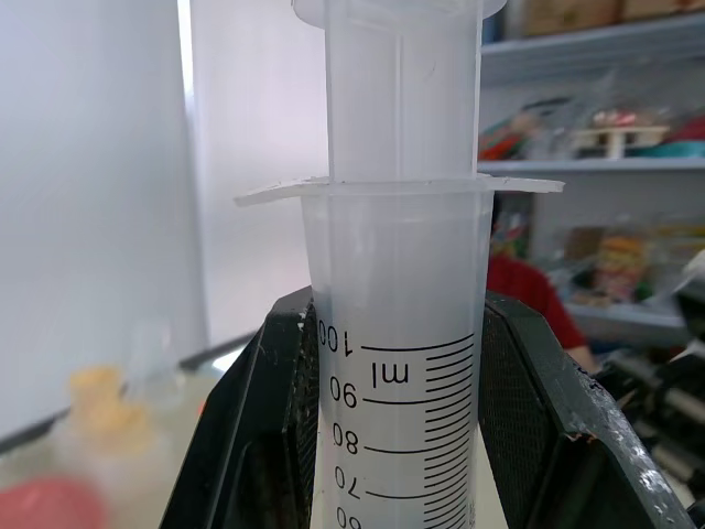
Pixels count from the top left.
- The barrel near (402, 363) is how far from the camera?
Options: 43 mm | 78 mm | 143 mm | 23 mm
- 78 mm
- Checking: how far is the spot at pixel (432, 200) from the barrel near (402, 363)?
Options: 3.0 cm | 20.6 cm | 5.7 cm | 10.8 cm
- 3.0 cm
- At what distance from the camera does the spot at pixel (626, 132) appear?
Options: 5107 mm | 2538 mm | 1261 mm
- 1261 mm
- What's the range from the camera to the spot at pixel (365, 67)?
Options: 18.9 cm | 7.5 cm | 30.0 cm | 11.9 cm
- 7.5 cm
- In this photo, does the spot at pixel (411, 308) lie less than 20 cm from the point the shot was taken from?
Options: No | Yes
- Yes
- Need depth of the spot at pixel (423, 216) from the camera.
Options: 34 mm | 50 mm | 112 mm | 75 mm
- 75 mm
